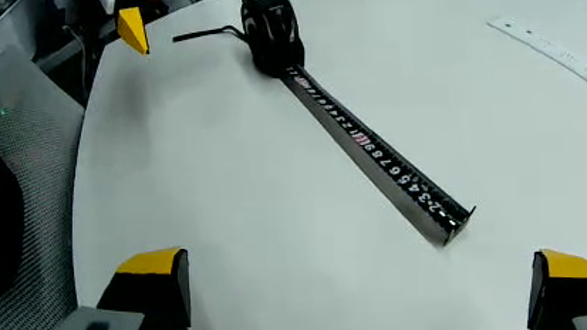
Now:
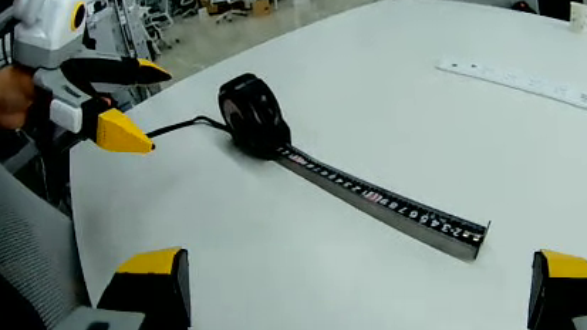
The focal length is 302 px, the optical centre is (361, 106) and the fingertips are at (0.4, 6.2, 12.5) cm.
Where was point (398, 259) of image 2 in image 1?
[367, 220]
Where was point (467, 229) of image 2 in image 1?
[447, 207]
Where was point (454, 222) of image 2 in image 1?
[435, 194]
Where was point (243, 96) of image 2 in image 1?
[259, 7]
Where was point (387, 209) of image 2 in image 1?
[369, 157]
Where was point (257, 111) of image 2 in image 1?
[271, 25]
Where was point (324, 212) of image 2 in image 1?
[312, 144]
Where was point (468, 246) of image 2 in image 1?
[440, 229]
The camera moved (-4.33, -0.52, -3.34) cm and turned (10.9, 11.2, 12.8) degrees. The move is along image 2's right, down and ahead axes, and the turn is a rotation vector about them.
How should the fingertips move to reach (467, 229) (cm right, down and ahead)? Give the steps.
Same point in image 1: (447, 207)
Lens distortion: too large to triangulate
Depth ≈ 20.8 cm
Right of the camera ≈ 8.2 cm
Down from the camera ≈ 9.4 cm
From the fingertips = (right, down, depth) − fingertips = (8.2, 9.4, 20.8) − (0.4, 6.2, 12.5) = (7.8, 3.2, 8.3) cm
Between the fingers? no
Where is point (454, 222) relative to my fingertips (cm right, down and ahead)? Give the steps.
Same point in image 1: (435, 194)
Lens distortion: too large to triangulate
Depth ≈ 21.6 cm
Right of the camera ≈ 7.2 cm
Down from the camera ≈ 9.1 cm
From the fingertips = (right, down, depth) − fingertips = (7.2, 9.1, 21.6) − (0.4, 6.2, 12.5) = (6.8, 2.9, 9.1) cm
Between the fingers? no
